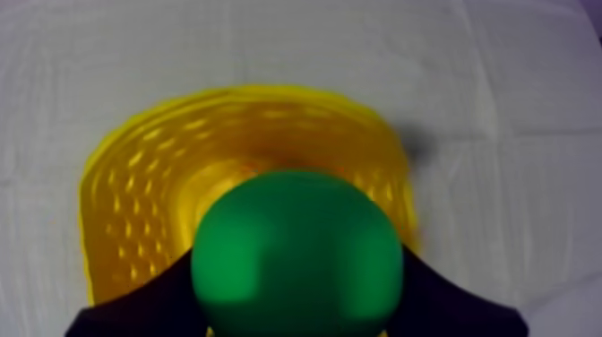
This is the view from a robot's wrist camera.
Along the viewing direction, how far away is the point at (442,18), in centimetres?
About 31.1 cm
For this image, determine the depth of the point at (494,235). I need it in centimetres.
About 28.2 cm
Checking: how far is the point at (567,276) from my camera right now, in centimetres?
About 28.5 cm
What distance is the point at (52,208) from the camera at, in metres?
About 0.244 m
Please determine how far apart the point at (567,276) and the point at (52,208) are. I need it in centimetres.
About 51.0 cm
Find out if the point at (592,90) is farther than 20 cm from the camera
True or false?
True
